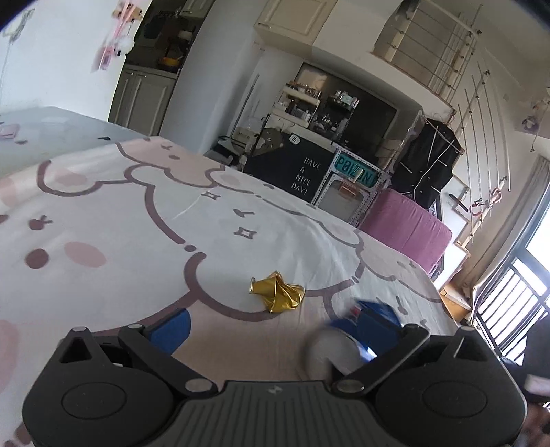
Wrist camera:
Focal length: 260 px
At which pixel can you see the pink cushioned seat, and how far away, in centimetres?

(406, 227), 180.5 cm

Which one is more in the foreground, the point at (195, 44) or the sheet located at (138, 223)?

The sheet located at (138, 223)

